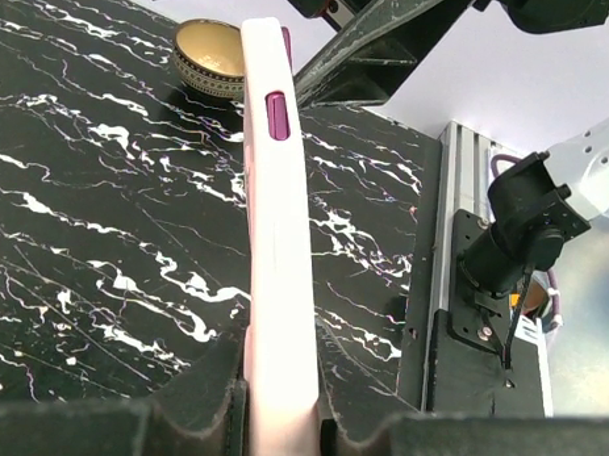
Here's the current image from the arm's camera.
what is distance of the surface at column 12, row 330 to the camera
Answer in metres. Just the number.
0.365

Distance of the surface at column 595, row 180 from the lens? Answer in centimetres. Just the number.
44.9

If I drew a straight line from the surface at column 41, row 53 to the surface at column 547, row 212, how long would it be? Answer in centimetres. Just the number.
55.6

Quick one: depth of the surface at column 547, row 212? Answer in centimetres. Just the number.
46.6

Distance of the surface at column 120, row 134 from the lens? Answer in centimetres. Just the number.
53.7

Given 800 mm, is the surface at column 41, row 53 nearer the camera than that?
yep

